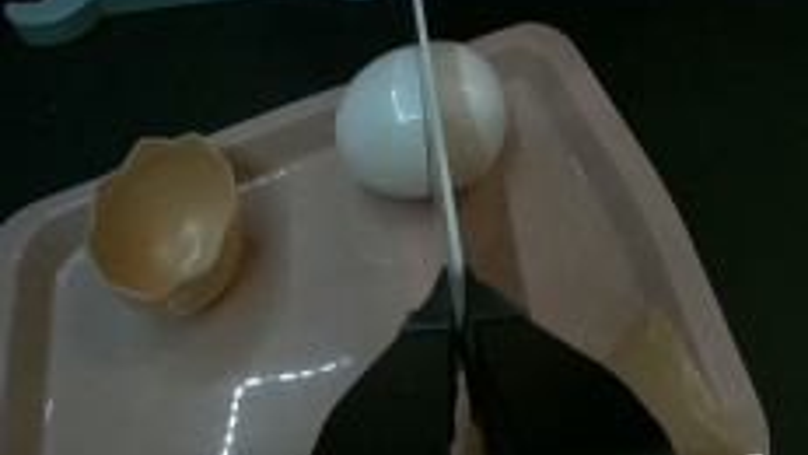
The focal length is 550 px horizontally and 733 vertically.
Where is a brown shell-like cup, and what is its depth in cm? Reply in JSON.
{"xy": [166, 232], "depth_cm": 17.5}
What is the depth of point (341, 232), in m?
0.185
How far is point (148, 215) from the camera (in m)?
0.172
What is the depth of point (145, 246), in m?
0.171
